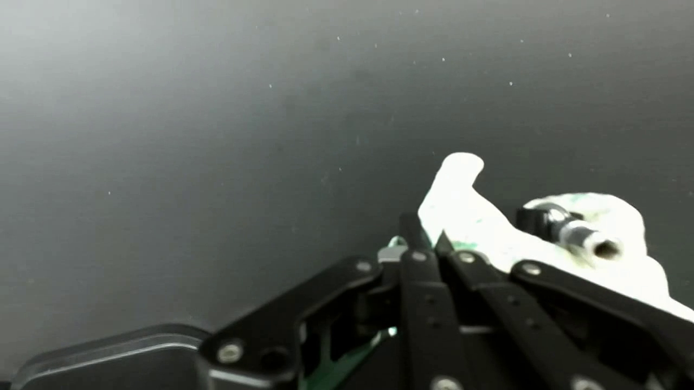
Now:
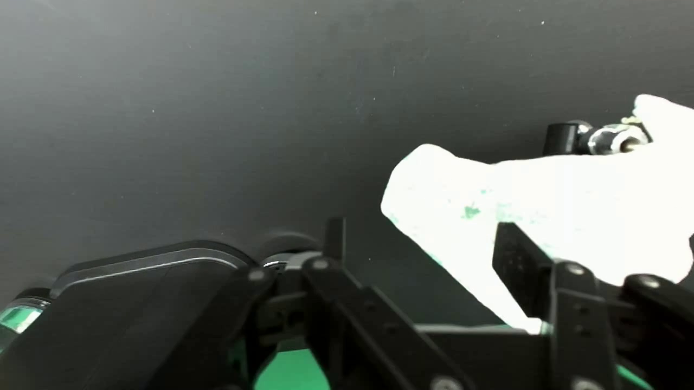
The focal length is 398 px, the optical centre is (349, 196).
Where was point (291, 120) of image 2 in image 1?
[255, 196]
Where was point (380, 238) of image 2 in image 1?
hidden
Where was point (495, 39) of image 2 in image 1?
[462, 102]
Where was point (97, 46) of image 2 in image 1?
[47, 133]
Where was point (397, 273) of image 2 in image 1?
hidden
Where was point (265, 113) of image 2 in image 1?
[226, 190]
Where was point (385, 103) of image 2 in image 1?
[352, 173]
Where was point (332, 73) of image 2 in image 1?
[293, 146]
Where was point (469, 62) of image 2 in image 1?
[438, 126]
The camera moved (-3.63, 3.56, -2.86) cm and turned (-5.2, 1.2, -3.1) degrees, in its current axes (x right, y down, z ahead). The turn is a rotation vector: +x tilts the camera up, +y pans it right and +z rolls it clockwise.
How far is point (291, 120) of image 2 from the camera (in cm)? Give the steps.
Same point in image 1: (255, 196)
Lens distortion: small
With the camera's turn undone = (255, 196) rotated by (5.2, -1.2, 3.1) degrees = (247, 154)
Parallax in x = 247 − 291 = -44 px
Pixels from centre = 247 − 349 = -102 px
Depth = (focal length × move right − pixels from centre × move ahead) ÷ parallax = (398 × (-3.63) − (-102) × (-2.86)) ÷ (-44) = (-1444.74 − 291.72) ÷ (-44) = -1736.46 ÷ (-44) = 39.5 cm
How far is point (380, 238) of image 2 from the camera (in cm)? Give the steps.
Same point in image 1: hidden, so can't triangulate
Depth by eye ≈ 44.3 cm
